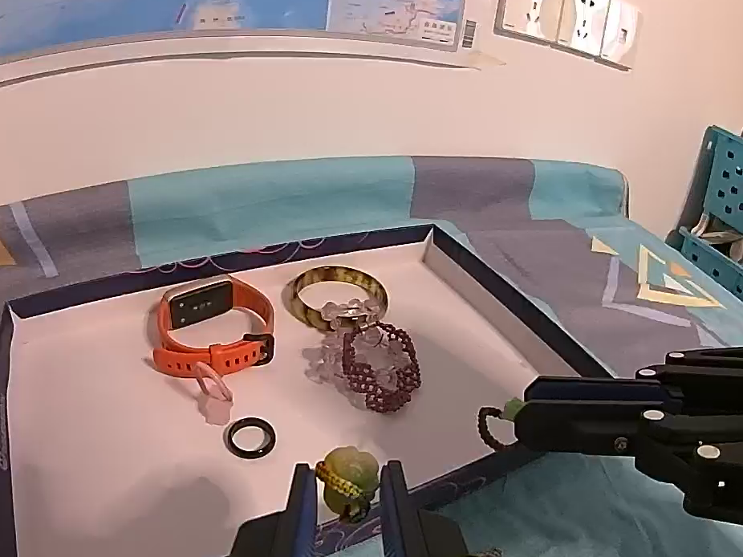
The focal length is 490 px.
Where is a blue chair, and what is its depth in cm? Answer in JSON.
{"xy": [734, 213], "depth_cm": 66.6}
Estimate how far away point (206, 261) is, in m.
0.29
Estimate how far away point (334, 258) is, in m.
0.33
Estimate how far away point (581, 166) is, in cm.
54.6
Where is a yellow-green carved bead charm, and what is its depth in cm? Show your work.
Location: (351, 475)
Endpoints: (347, 446), (347, 522)
Size in the image = 522 - 446 = 76 px
True size ~ 2.0 cm
Distance = focal length * true size / size in the image = 490 * 2.0 / 76 = 12.9 cm
